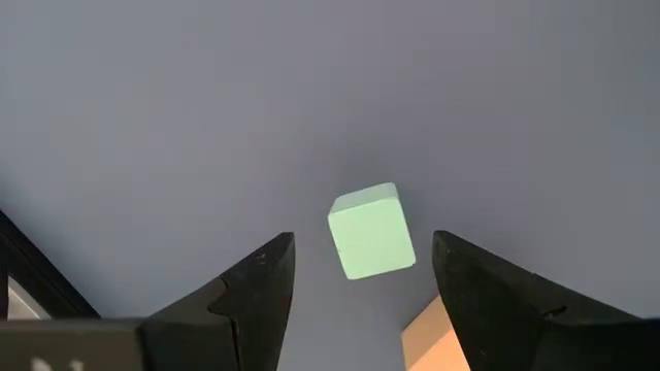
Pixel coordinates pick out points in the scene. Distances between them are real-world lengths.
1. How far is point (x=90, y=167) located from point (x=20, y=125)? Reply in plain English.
roughly 3.9 cm
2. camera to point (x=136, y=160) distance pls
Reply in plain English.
Point (x=136, y=160) sits about 15.9 cm away.
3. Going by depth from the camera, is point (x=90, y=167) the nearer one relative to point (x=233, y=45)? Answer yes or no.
no
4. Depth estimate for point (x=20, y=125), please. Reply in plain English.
About 16.2 cm.
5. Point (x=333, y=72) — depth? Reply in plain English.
Roughly 13.9 cm from the viewpoint.
